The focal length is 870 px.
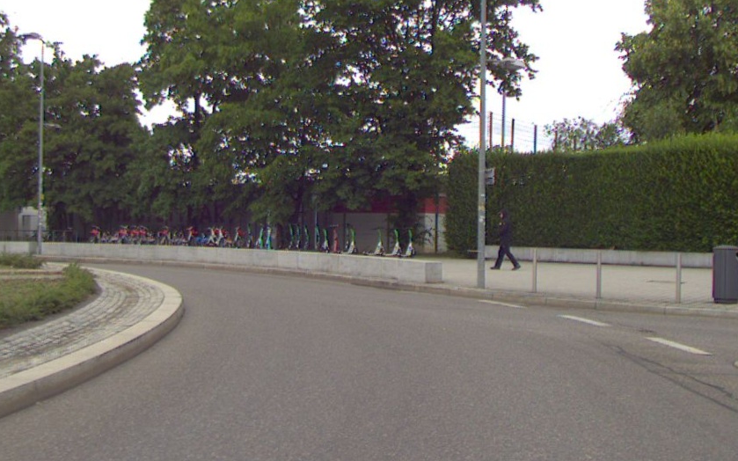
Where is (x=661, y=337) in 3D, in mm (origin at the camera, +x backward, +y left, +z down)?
(-11788, -3741, 1339)

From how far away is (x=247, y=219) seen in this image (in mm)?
46048

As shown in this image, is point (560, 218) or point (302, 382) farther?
point (560, 218)

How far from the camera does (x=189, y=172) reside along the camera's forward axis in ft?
142

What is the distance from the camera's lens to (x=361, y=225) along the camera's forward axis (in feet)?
145

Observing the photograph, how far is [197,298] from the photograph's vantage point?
45.9 ft

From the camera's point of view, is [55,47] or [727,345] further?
[55,47]

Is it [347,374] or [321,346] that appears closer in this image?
[347,374]

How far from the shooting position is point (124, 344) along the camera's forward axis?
28.1 ft

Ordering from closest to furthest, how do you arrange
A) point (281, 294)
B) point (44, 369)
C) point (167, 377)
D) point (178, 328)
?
point (44, 369) → point (167, 377) → point (178, 328) → point (281, 294)

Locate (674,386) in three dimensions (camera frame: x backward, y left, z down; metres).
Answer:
(-8.24, -2.73, 1.36)

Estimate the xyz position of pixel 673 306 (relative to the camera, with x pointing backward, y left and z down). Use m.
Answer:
(-16.19, -5.35, 1.31)

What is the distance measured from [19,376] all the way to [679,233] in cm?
2644

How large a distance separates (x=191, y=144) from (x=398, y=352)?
123 feet

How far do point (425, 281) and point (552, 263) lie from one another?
7.28m

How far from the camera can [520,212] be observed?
32.4 meters

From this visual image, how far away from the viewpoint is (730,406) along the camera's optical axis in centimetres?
744

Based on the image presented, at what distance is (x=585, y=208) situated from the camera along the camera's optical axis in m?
31.2

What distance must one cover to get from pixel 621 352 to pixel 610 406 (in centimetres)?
314

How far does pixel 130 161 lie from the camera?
4554cm

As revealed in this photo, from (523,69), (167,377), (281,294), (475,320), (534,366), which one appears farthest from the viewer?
(523,69)

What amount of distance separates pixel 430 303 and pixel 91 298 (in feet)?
19.5

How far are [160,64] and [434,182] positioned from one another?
43.7 ft
